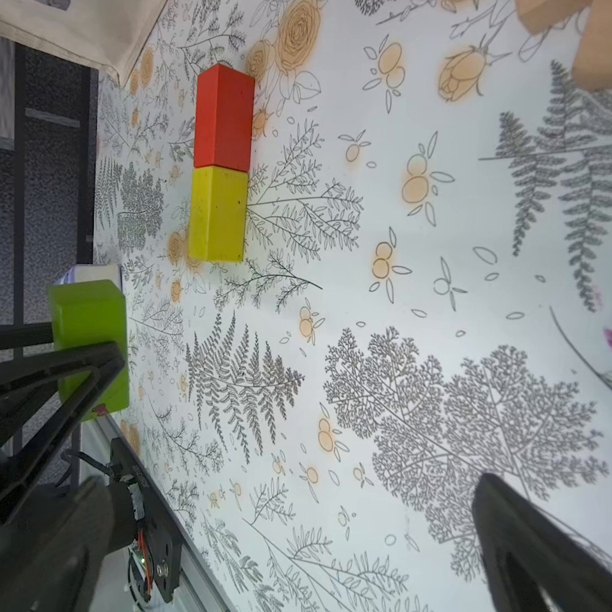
**Question:** the yellow block at x=220, y=186 relative to the jaws, all three axes please
Answer in mm. Reply in plain English.
**Answer:** 46 millimetres left, 30 millimetres up and 188 millimetres forward in the gripper frame.

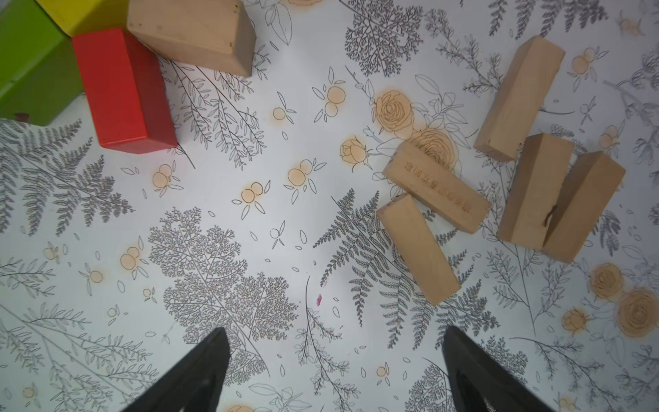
**Question:** the bare wooden block at x=401, y=218 relative to the jaws, all three axes please
Answer in mm. Reply in plain English.
**Answer:** 47 millimetres right, 9 millimetres up and 79 millimetres forward in the gripper frame.

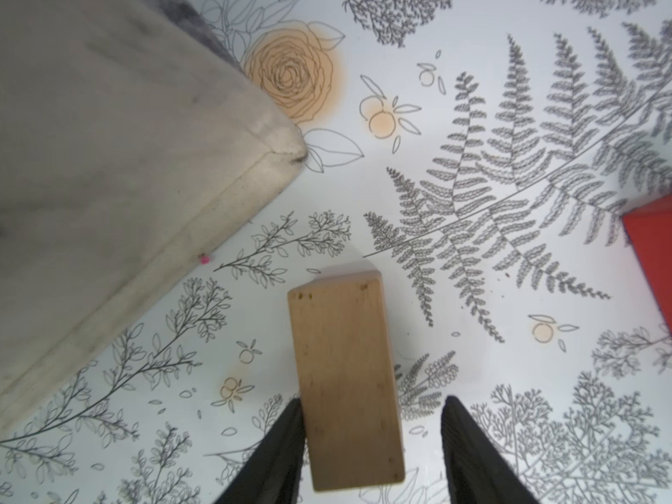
**Question:** the plain wooden block at x=347, y=380 relative to the jaws, all three axes please
Answer in mm. Reply in plain English.
**Answer:** 7 millimetres left, 18 millimetres up and 4 millimetres back in the gripper frame.

